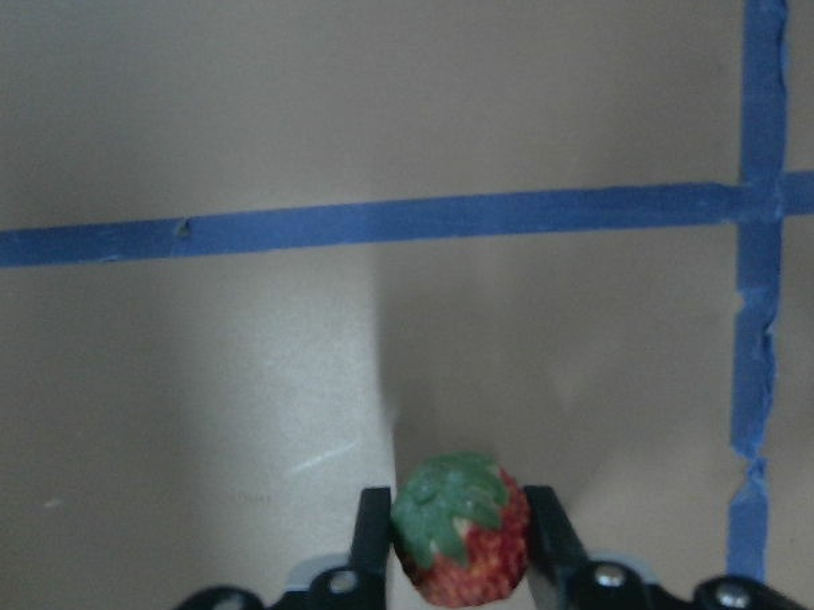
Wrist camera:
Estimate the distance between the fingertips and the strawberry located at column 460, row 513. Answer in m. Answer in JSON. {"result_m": 0.032}
